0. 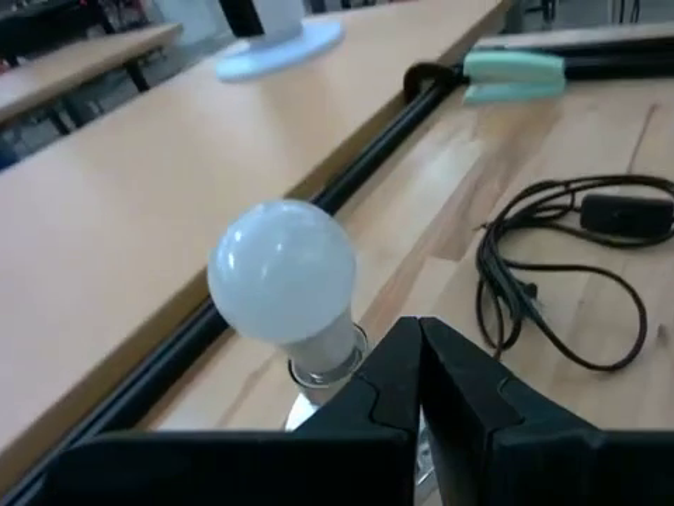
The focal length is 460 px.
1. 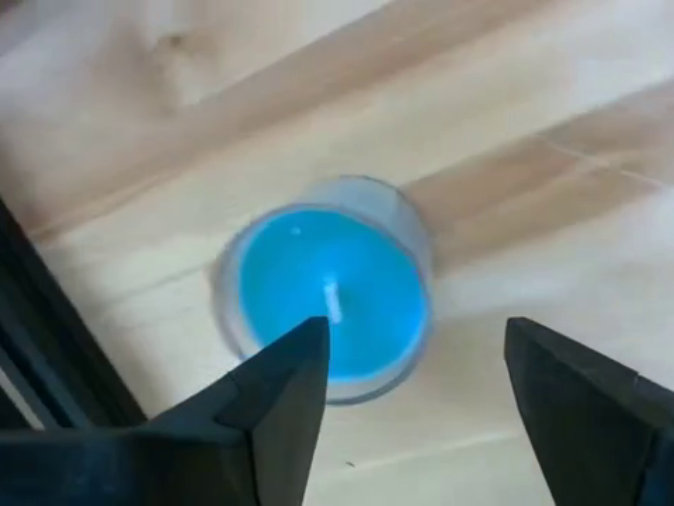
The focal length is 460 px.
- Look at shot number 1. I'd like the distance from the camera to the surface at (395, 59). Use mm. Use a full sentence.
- Looking through the camera, the surface at (395, 59) is about 120 millimetres away.
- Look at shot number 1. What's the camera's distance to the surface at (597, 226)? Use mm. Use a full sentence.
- The range from the camera to the surface at (597, 226) is 123 millimetres.
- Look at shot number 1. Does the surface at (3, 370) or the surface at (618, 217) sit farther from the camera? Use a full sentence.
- Checking the surface at (3, 370) against the surface at (618, 217), the farther from the camera turns out to be the surface at (3, 370).
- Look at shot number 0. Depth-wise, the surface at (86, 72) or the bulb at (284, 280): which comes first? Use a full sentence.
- When the surface at (86, 72) and the bulb at (284, 280) are compared by distance to the camera, the closer is the bulb at (284, 280).
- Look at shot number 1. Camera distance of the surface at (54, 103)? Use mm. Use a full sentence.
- Seen from the camera, the surface at (54, 103) lies at a depth of 145 millimetres.
